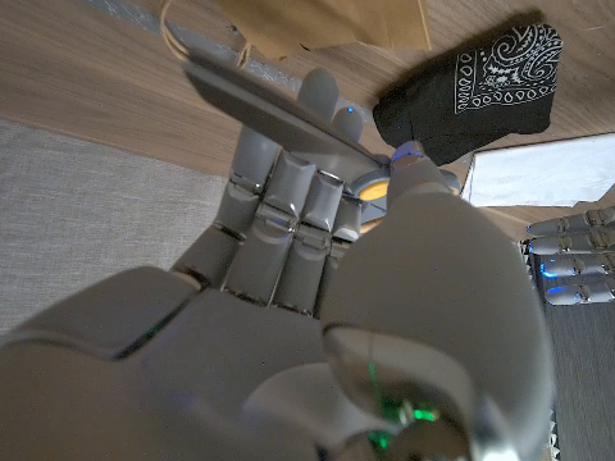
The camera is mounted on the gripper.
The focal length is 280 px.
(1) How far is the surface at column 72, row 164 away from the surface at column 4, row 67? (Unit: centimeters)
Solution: 13.2 cm
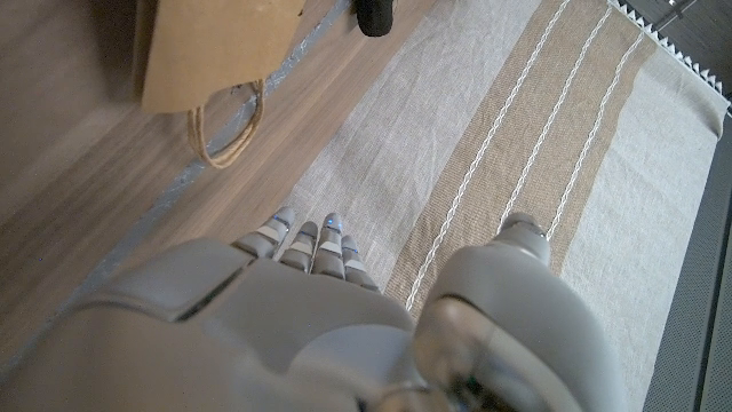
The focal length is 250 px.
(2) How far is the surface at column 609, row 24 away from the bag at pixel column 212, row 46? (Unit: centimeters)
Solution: 102.9 cm
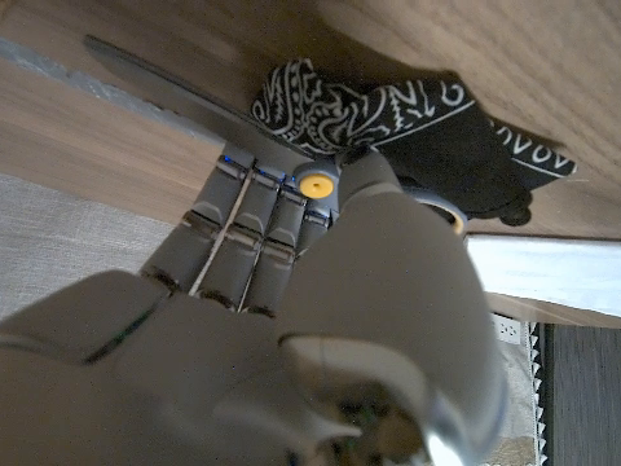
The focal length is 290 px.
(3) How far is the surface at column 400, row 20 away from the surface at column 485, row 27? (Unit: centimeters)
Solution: 1.7 cm
